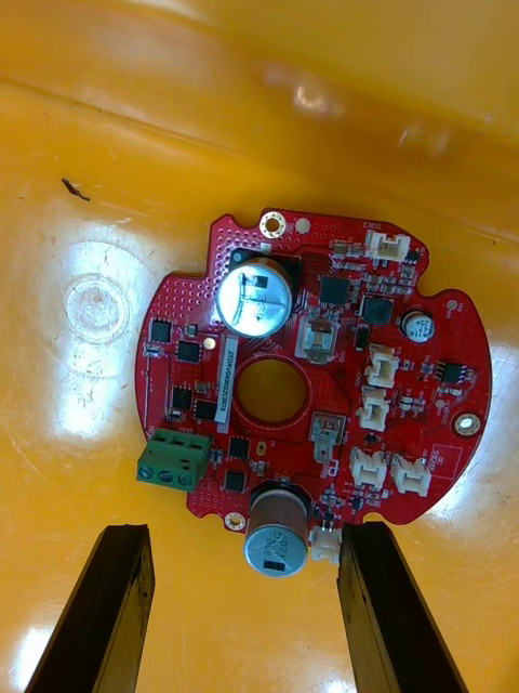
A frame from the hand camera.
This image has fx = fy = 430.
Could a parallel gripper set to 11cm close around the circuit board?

yes

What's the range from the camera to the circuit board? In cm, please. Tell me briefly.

It's 10.6cm away.

